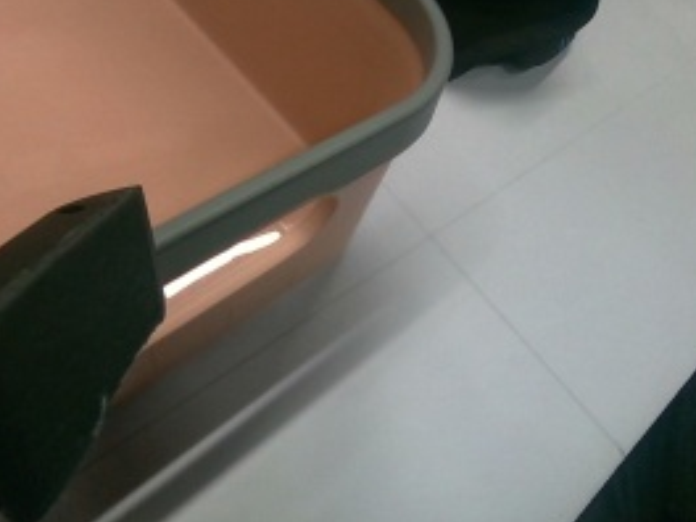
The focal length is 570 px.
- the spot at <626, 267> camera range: 23.1 centimetres
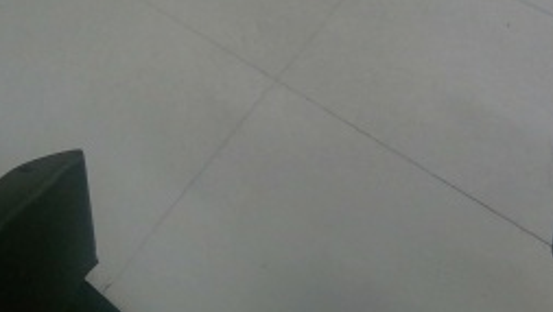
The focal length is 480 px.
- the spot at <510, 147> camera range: 18.2 centimetres
